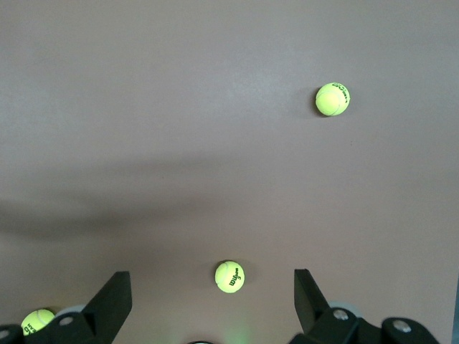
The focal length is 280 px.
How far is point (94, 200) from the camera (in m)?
0.627
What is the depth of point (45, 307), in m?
0.673
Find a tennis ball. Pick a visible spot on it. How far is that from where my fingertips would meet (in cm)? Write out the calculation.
Where the fingertips would meet: pixel (213, 274), depth ≈ 16.4 cm
Tennis ball: pixel (333, 97), depth ≈ 55.2 cm
Ahead = object depth - fingertip depth = 55.2 - 16.4 = 38.8 cm
Right of the fingertips ≈ 21.5 cm
Down from the fingertips ≈ -21.2 cm
Total distance = √(ahead² + right² + down²) = √(38.8² + 21.5² + (-21.2)²) = 49.2 cm
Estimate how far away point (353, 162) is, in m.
0.636
